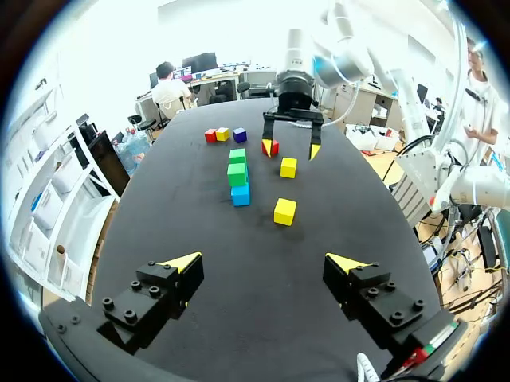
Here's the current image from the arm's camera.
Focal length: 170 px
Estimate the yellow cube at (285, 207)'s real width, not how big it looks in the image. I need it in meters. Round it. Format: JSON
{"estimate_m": 0.03}

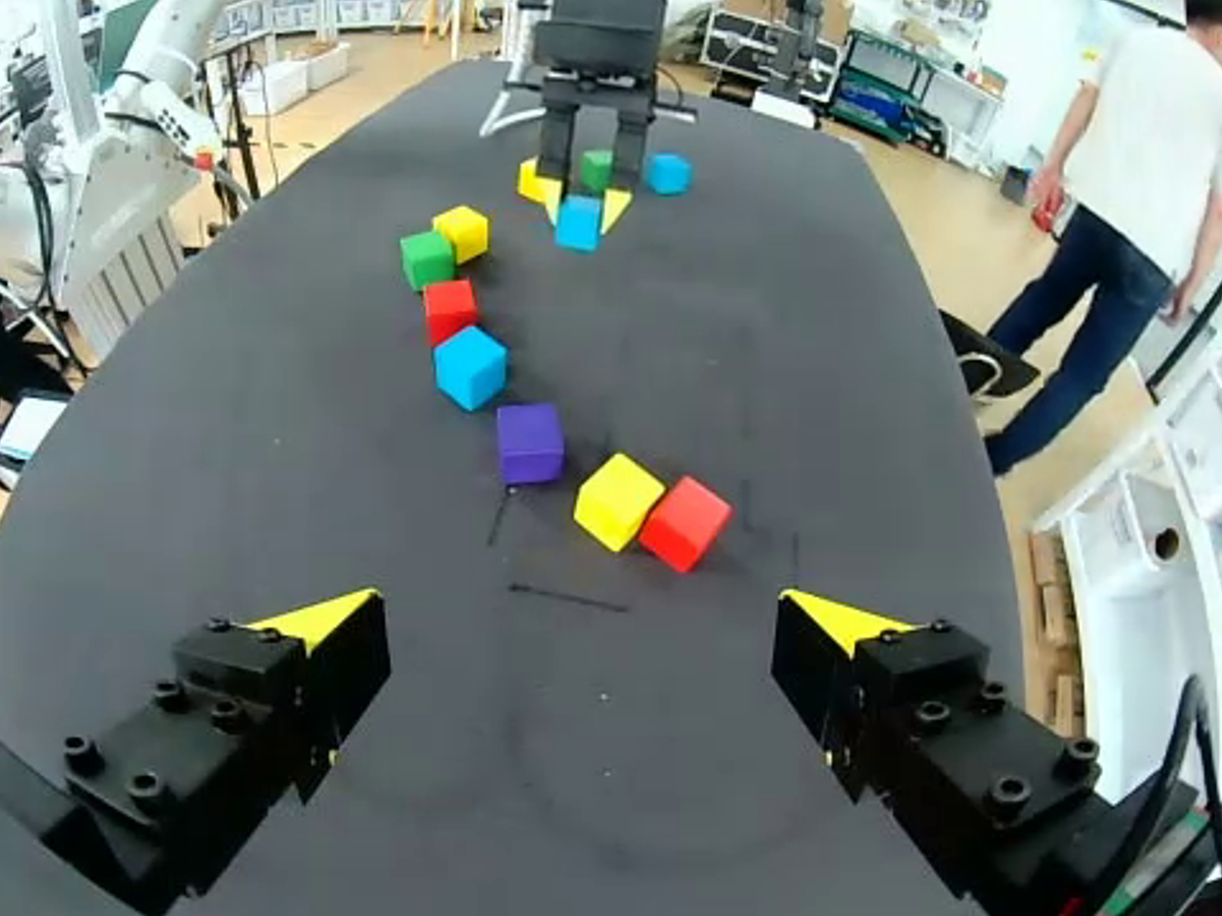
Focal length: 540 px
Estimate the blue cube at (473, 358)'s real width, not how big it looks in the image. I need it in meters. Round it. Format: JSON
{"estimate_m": 0.04}

